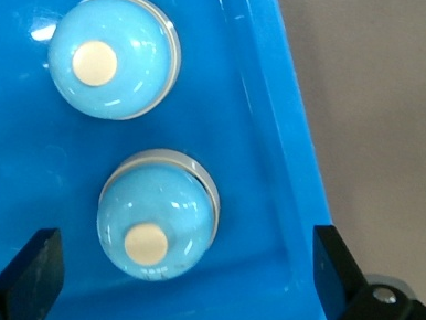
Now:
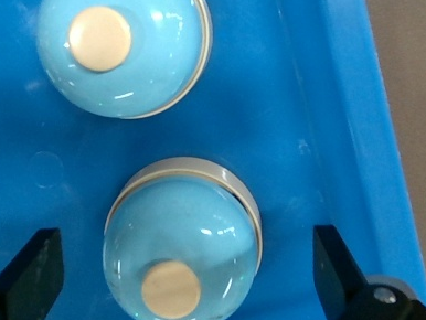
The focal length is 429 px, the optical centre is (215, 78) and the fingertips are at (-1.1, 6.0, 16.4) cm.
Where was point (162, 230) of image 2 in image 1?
[141, 202]
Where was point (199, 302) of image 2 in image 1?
[166, 253]
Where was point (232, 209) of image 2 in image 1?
[195, 189]
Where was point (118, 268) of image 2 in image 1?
[108, 230]
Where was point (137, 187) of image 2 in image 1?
[124, 170]
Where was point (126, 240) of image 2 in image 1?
[114, 210]
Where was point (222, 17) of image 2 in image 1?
[188, 39]
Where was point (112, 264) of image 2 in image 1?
[103, 227]
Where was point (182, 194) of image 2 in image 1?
[157, 176]
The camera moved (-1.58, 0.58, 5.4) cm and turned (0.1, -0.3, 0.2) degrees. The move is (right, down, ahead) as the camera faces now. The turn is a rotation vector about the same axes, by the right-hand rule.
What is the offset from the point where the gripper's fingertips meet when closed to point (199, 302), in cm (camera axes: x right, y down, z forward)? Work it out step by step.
In image 1: (166, 253)
Lens distortion: small
Without the rotation = (166, 253) rotated by (-0.1, 0.3, -0.2) degrees = (169, 254)
Shift in y = 254 - 302 = -48 px
Pixels from centre = 254 - 78 = 176 px
Depth = (focal length × move down - pixels from centre × move ahead) / shift = (429 × 0.58 - 176 × 5.4) / (-48) = (248.82 - 950.4) / (-48) = -701.58 / (-48) = 14.6 cm
Right of the camera = (x - centre x) × depth / focal length = (199 - 215) × 14.6 / 429 = -0.5 cm
Down from the camera = (y - centre y) × depth / focal length = (302 - 78) × 14.6 / 429 = 7.6 cm
From the fingertips = (right, down, depth) - fingertips = (-0.5, 7.6, 14.6) - (-1.1, 6.0, 16.4) = (0.6, 1.6, -1.8) cm
Would the fingertips close on that exact spot? maybe
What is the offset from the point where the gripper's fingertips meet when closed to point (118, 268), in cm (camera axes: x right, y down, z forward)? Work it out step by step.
In image 1: (108, 230)
Lens distortion: small
Without the rotation = (108, 230) rotated by (-0.1, 0.3, -0.2) degrees = (111, 231)
Shift in y = 231 - 268 = -37 px
Pixels from centre = 231 - 78 = 153 px
Depth = (focal length × move down - pixels from centre × move ahead) / shift = (429 × 0.58 - 153 × 5.4) / (-37) = (248.82 - 826.2) / (-37) = -577.38 / (-37) = 15.6 cm
Right of the camera = (x - centre x) × depth / focal length = (118 - 215) × 15.6 / 429 = -3.5 cm
Down from the camera = (y - centre y) × depth / focal length = (268 - 78) × 15.6 / 429 = 6.9 cm
From the fingertips = (right, down, depth) - fingertips = (-3.5, 6.9, 15.6) - (-1.1, 6.0, 16.4) = (-2.4, 0.9, -0.8) cm
Would the fingertips close on that exact spot? maybe
